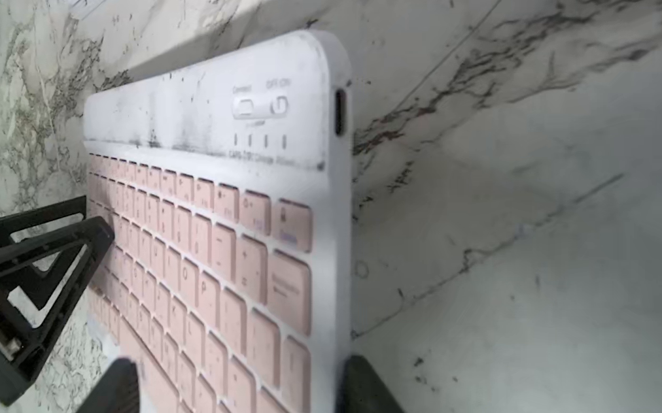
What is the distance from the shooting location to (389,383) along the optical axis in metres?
0.16

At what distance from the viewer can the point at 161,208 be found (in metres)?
0.16

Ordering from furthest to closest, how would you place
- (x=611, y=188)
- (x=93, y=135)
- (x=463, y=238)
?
1. (x=93, y=135)
2. (x=463, y=238)
3. (x=611, y=188)

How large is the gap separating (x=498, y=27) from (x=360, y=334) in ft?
0.33

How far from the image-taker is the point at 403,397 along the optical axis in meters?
0.15

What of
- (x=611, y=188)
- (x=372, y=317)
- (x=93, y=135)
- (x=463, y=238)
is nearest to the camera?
(x=611, y=188)

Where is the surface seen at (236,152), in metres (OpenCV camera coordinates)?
(-0.026, -0.014, 0.115)

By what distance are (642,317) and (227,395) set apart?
0.320 feet

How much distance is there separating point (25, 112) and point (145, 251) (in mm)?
355

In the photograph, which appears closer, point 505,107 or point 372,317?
point 505,107

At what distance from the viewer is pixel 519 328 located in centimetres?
13.1

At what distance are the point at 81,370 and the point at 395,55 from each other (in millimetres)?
330

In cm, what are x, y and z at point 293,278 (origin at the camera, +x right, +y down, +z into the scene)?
(-0.9, 1.4, 10.0)

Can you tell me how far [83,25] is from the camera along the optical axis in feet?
0.99

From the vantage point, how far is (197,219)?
13.6 cm

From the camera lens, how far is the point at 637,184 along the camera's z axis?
0.365ft

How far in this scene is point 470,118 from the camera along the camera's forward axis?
0.13 meters

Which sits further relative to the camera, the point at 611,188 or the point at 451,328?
the point at 451,328

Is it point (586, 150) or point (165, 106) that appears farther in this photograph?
point (165, 106)

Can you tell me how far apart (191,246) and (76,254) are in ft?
0.43

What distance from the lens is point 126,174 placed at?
197 millimetres

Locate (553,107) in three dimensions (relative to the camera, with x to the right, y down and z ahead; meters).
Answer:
(0.052, -0.024, 0.119)

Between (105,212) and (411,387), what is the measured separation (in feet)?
0.57
